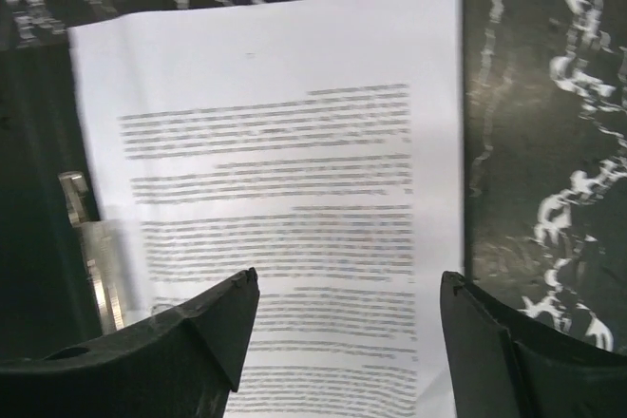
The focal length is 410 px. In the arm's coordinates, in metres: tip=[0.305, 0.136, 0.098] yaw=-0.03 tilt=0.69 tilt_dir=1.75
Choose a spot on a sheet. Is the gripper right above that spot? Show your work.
Sheet: pixel (270, 113)
Going straight down, the gripper lands at: (376, 234)
Error right in the image ≈ -0.058 m
Error up in the image ≈ 0.065 m
Image right, in the arm's axes = (cos(yaw), sin(yaw)) = (cos(-0.03), sin(-0.03)) = (1.000, -0.030)
Image up, in the arm's axes = (-sin(yaw), cos(yaw)) = (0.030, 1.000)
Move = error right * image right + error up * image up = -0.058 * (1.000, -0.030) + 0.065 * (0.030, 1.000) = (-0.056, 0.067) m
Target = tip + move = (0.305, 0.136) + (-0.056, 0.067) = (0.249, 0.203) m
Length of the move = sqrt((-0.056)^2 + 0.067^2) = 0.087 m
Lined up (within 0.02 m)? 0.087 >= 0.02, so no
